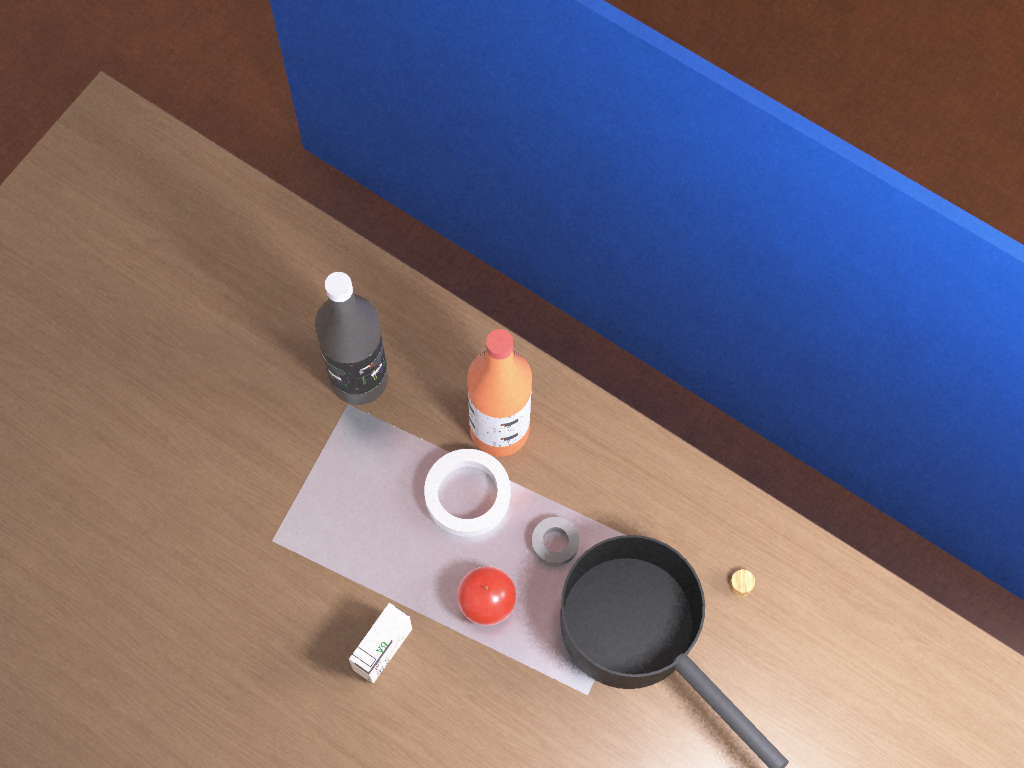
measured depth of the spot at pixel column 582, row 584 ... 6.8 feet
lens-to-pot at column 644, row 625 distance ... 6.8 feet
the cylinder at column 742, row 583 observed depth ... 6.8 feet
